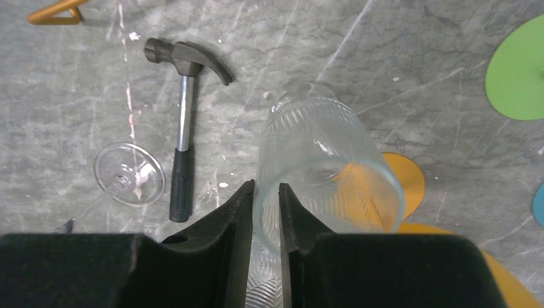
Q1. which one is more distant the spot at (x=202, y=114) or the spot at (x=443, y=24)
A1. spot at (x=202, y=114)

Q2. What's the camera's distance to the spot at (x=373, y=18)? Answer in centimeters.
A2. 19.3

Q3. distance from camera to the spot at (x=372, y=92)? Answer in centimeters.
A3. 21.4

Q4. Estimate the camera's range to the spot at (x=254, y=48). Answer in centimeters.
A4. 20.8

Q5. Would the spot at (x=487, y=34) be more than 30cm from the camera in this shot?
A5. No

